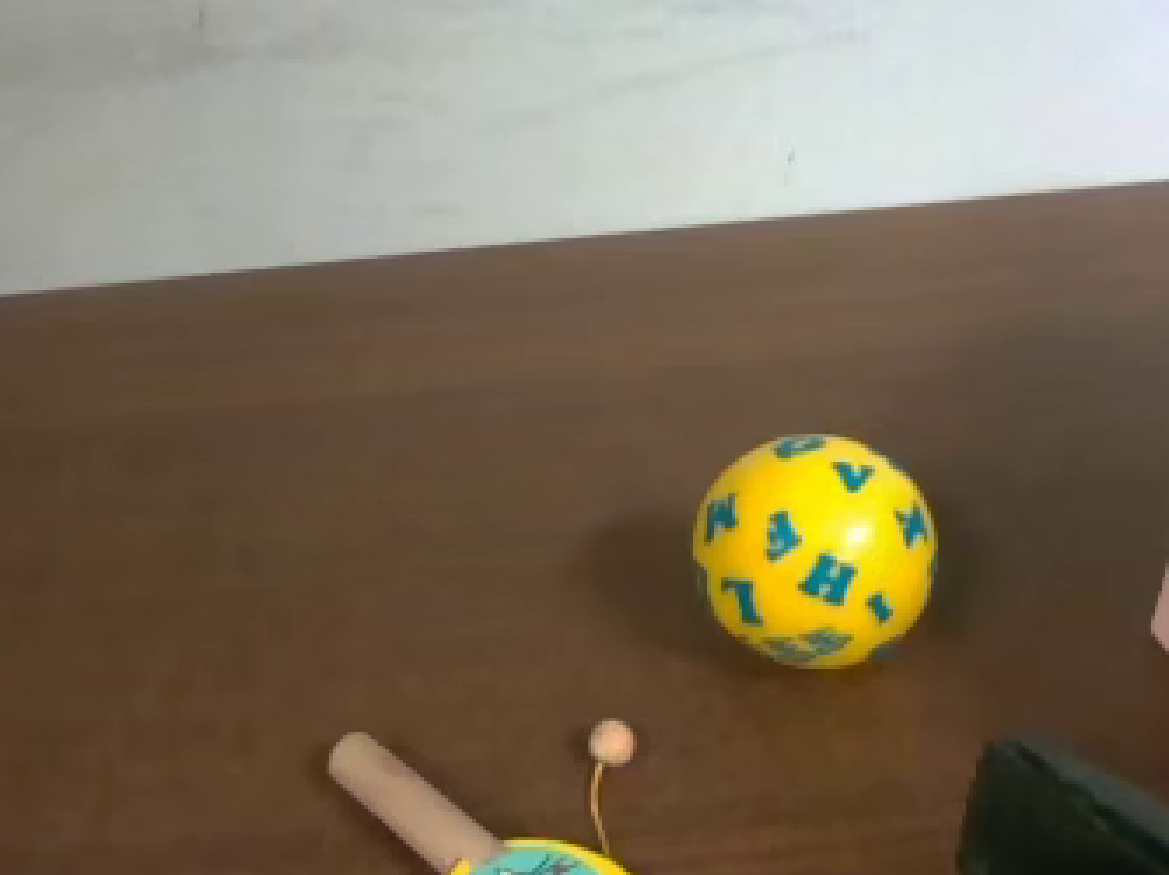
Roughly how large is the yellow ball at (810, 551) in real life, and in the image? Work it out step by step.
Real span ~ 6.7 cm
Edges: (694, 551), (936, 551)
Span in the image = 936 - 694 = 242 px
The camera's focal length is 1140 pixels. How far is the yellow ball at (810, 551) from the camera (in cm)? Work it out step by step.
Depth = focal length * real span / span in the image = 1140 * 6.7 / 242 = 31.6 cm
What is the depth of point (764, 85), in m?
0.599
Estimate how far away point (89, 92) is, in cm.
61.0
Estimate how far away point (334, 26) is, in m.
0.591
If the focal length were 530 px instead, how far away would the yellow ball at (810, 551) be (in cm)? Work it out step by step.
Depth = focal length * real span / span in the image = 530 * 6.7 / 242 = 14.7 cm
